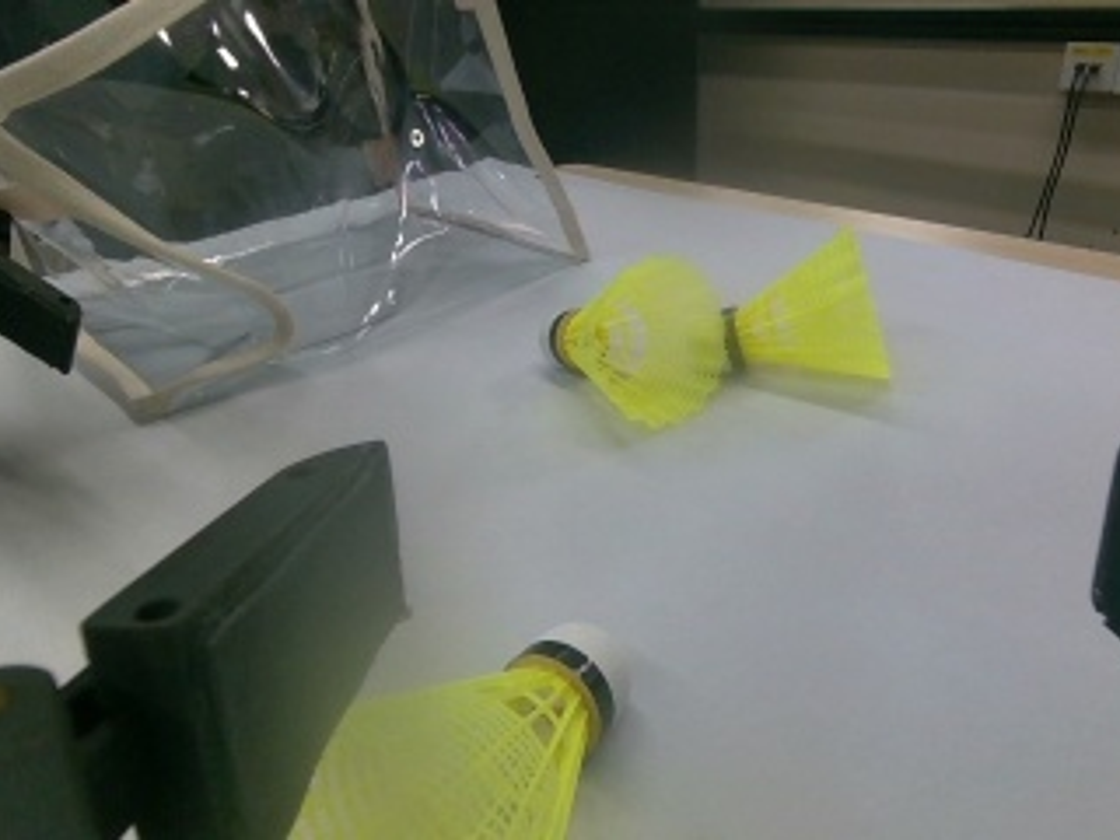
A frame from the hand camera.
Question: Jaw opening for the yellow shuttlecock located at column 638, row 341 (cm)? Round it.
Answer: 6 centimetres.

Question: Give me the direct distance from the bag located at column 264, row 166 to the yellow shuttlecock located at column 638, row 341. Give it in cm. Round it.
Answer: 19 centimetres.

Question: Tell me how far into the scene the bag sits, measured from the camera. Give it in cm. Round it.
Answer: 33 centimetres.

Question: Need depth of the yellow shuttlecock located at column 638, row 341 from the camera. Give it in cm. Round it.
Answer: 30 centimetres.

